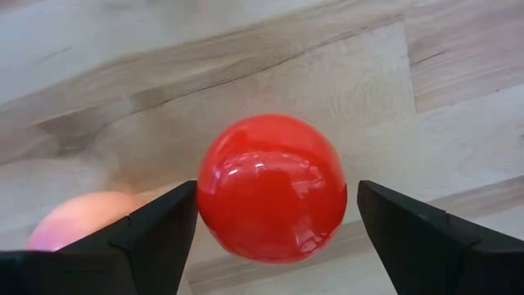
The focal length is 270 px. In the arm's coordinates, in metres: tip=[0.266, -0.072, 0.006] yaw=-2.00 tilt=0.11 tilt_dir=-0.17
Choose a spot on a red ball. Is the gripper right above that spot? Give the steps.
Red ball: at (273, 188)
Where the gripper would land: (286, 192)
Error right in the image: about -0.005 m
Error up in the image: about 0.010 m
Image right, in the arm's axes = (cos(yaw), sin(yaw)) = (cos(-2.00), sin(-2.00)) = (-0.416, -0.909)
Image up, in the arm's axes = (-sin(yaw), cos(yaw)) = (0.909, -0.416)
Move = error right * image right + error up * image up = -0.005 * (-0.416, -0.909) + 0.010 * (0.909, -0.416) = (0.011, 0.000) m
Target = tip + move = (0.266, -0.072) + (0.011, 0.000) = (0.277, -0.072) m
Distance to move = sqrt(0.011^2 + 0.000^2) = 0.011 m
Lined up (within 0.02 m)? 0.011 < 0.02, so yes
